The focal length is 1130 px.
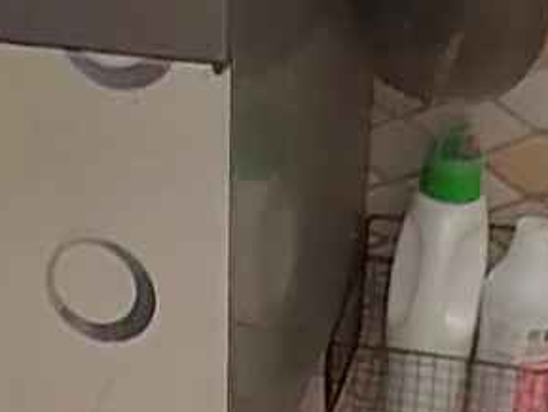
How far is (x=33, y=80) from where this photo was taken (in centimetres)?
51.6

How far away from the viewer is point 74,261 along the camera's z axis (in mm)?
559

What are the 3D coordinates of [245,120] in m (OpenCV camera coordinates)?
(-0.024, -0.070, 0.925)

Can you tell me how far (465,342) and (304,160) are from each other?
0.678 feet

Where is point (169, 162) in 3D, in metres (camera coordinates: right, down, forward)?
(-0.049, -0.020, 0.524)

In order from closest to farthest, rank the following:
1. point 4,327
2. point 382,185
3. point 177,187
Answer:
point 177,187, point 4,327, point 382,185

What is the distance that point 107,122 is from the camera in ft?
1.693

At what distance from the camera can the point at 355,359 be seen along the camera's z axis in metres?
1.011

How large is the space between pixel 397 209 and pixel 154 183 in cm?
46.3

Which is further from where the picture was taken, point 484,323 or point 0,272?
point 484,323

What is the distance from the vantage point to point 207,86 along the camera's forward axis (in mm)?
497

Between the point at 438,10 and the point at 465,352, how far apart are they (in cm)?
30.7

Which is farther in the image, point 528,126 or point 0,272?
point 528,126

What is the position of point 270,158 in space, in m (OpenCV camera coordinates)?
(-0.003, -0.041, 0.967)

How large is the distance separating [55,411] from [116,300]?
3.25 inches

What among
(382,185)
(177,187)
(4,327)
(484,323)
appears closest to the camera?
(177,187)

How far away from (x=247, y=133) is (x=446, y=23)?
9.84 inches

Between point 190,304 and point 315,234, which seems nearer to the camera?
point 190,304

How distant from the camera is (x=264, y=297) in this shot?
2.887 feet

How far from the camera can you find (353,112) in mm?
922

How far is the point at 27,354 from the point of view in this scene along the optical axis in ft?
1.947

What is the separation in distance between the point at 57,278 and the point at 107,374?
60 millimetres

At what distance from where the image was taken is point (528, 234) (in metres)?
0.885
